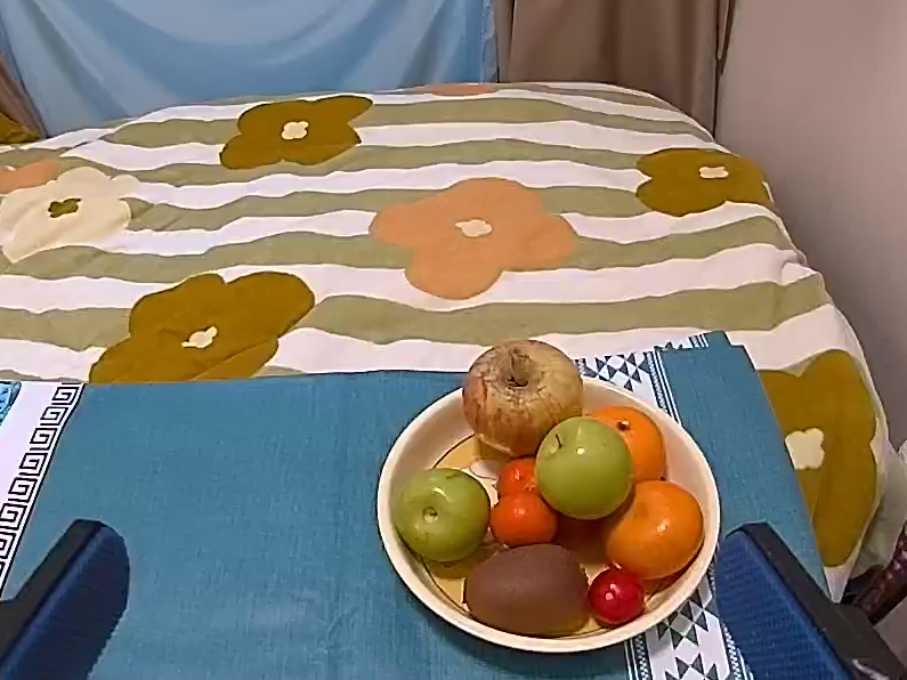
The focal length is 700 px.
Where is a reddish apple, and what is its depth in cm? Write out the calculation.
Location: (520, 396)
Opposite edges: (473, 432), (565, 356)
Apparent span = sqrt((565 - 473)^2 + (432 - 356)^2) = 119 px
Real span ≈ 7.0 cm
Distance = focal length * real span / apparent span = 700 * 7.0 / 119 = 41.2 cm
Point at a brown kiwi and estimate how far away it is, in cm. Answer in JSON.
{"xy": [526, 590], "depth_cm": 33.6}
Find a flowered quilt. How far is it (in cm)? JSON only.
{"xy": [301, 236], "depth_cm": 99.5}
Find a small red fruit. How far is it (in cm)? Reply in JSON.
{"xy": [617, 596], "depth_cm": 33.5}
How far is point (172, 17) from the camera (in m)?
1.479
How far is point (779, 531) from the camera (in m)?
0.378
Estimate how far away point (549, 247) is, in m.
0.949
